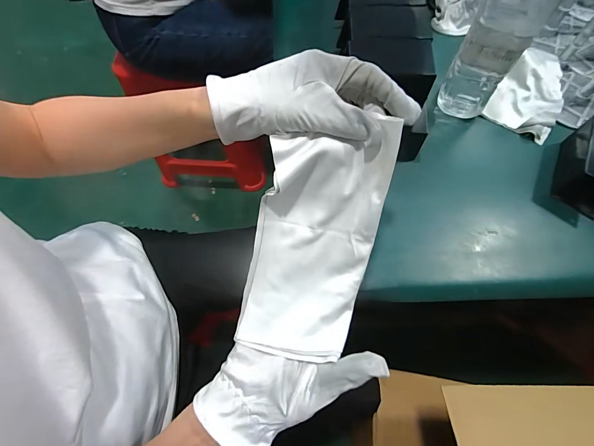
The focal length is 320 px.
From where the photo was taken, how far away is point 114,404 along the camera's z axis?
352 mm

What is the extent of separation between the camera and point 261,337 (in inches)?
11.74

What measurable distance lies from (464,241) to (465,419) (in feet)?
0.747

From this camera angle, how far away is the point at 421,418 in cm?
64.6

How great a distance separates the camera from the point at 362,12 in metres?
0.395

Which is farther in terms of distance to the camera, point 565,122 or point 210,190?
point 210,190

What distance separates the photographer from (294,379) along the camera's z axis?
281mm

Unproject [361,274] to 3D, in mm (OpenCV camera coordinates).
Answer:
(60, 48, 299)

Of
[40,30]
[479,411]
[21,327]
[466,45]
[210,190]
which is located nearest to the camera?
[21,327]

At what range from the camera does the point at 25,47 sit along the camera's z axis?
5.660 ft

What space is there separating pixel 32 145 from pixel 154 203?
3.153 feet

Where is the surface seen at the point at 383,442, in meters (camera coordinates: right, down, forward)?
(0.171, 0.433, 0.638)

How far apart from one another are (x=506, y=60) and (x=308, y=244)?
31.2cm

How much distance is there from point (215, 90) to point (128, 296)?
0.906 ft

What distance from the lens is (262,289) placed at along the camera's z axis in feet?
0.995

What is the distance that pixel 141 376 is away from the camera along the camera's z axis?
14.96 inches

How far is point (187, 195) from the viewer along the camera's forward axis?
1.264 metres

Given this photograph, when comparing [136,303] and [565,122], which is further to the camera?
[565,122]

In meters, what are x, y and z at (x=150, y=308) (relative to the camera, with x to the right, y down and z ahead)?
(-0.186, 0.108, 0.411)

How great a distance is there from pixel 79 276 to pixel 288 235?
266mm

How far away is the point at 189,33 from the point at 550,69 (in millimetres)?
639

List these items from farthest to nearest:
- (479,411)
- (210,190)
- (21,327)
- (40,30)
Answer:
(40,30), (210,190), (479,411), (21,327)

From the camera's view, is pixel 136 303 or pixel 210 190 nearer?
pixel 136 303
